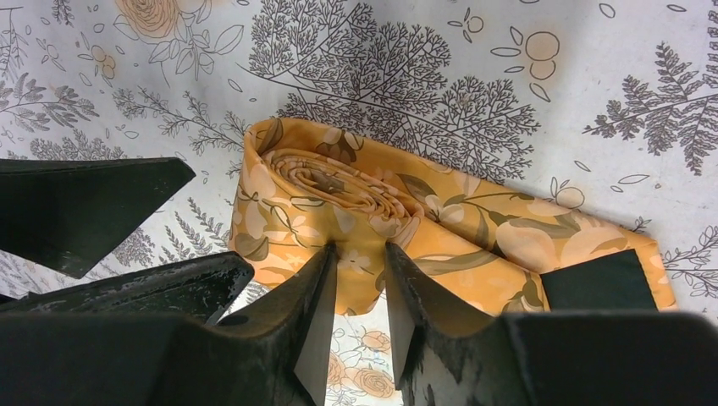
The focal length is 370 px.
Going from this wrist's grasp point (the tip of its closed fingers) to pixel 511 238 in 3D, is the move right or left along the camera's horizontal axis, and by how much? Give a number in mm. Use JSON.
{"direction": "right", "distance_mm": 66}

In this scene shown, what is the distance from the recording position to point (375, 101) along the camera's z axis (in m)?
0.157

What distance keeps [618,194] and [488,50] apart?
7.5 cm

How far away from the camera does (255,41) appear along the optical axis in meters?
0.164

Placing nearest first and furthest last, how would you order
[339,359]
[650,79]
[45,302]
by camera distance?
1. [45,302]
2. [650,79]
3. [339,359]

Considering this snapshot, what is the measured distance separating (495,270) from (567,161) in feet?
0.178

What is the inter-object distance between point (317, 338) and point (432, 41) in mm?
114

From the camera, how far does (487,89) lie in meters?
0.140

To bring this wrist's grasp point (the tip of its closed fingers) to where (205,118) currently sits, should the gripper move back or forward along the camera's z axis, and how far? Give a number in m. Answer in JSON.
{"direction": "forward", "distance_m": 0.044}

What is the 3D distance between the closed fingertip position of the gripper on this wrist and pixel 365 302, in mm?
25

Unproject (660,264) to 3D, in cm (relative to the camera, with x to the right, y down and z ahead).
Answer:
(11.6, 2.2, 14.2)

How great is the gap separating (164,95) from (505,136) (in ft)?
0.571

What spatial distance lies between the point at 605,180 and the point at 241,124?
0.542 feet

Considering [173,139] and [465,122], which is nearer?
[465,122]

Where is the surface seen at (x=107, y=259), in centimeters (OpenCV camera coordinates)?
(-20.4, 4.2, 29.0)

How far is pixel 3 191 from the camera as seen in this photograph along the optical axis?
14.3 centimetres

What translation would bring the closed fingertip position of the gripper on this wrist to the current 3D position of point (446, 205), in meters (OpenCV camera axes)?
(0.038, -0.019, 0.012)

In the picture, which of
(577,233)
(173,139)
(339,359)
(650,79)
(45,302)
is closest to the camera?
(45,302)

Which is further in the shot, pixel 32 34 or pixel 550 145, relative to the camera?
pixel 32 34

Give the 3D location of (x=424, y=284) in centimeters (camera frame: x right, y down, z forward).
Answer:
(1.7, 2.1, 9.9)

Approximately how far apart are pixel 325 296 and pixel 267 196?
50 mm

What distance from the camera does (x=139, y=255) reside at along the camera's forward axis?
27.1 centimetres

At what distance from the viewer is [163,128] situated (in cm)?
20.7

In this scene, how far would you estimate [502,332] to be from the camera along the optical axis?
0.033 metres

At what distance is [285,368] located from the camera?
0.058 m

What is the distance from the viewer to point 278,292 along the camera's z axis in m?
0.095

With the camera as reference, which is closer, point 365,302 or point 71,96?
point 365,302
